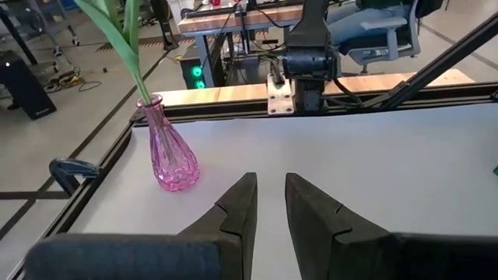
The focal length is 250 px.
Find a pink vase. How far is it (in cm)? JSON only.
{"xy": [175, 166], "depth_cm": 36.9}
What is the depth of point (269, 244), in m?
0.301
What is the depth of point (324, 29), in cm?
39.4
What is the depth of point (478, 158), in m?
0.360
